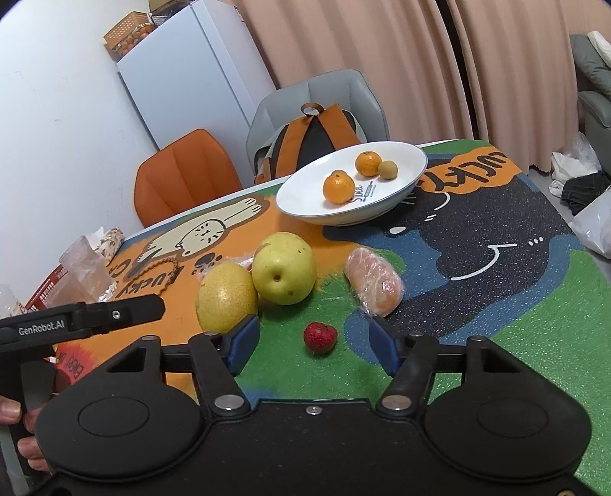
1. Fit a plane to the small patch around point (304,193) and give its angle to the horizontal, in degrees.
37 degrees
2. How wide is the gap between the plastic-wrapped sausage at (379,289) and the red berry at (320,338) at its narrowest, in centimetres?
3 cm
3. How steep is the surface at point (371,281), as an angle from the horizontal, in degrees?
22 degrees
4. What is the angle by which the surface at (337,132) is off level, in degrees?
41 degrees
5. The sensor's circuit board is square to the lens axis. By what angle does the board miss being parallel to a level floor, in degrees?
57 degrees
